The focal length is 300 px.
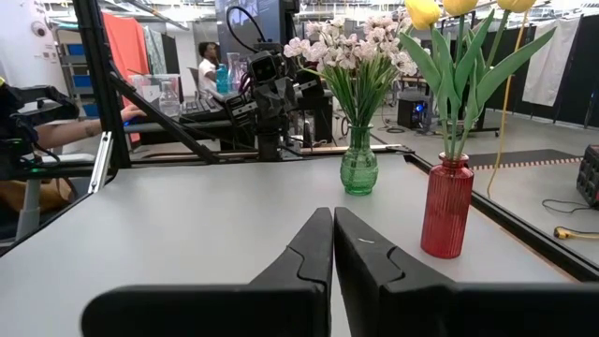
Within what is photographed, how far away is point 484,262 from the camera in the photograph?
0.383 m

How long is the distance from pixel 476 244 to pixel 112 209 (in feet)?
1.971

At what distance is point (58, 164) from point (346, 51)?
2.570ft

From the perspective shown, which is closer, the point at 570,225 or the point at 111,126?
the point at 111,126

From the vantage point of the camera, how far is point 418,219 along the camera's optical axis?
0.493 m

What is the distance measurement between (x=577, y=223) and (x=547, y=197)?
0.449m

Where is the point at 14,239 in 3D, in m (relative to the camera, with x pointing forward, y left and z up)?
(1.184, 1.139, -0.275)

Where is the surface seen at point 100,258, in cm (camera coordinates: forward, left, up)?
(40.5, 27.3, -12.1)

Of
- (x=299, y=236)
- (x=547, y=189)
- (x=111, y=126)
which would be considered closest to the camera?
(x=299, y=236)

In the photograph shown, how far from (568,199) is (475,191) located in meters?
2.771

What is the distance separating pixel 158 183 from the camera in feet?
2.164

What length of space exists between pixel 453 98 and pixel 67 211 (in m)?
0.646

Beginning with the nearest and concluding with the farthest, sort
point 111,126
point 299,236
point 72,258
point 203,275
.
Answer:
point 299,236 < point 203,275 < point 72,258 < point 111,126

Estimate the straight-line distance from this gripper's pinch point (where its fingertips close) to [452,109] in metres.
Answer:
0.303

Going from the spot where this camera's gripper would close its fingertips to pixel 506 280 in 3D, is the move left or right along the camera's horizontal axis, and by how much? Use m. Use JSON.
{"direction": "right", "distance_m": 0.228}

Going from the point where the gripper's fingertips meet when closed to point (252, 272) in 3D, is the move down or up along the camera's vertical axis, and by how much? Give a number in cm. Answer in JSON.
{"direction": "down", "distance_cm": 10.9}

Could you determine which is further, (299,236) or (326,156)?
(326,156)

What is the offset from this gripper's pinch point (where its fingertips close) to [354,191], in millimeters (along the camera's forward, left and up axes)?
(481, -88, -24)

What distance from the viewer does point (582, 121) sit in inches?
184.30

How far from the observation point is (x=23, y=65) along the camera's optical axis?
3.683 metres

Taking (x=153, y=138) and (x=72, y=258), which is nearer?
(x=72, y=258)

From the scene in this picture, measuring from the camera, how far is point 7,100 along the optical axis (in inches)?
26.80

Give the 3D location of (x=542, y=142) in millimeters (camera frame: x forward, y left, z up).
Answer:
(4096, -3262, 363)

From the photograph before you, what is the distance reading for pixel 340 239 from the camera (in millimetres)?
87

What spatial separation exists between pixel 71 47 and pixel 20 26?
49.6 cm

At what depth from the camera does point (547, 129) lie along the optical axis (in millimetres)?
4849

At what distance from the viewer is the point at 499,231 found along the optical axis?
17.74 inches
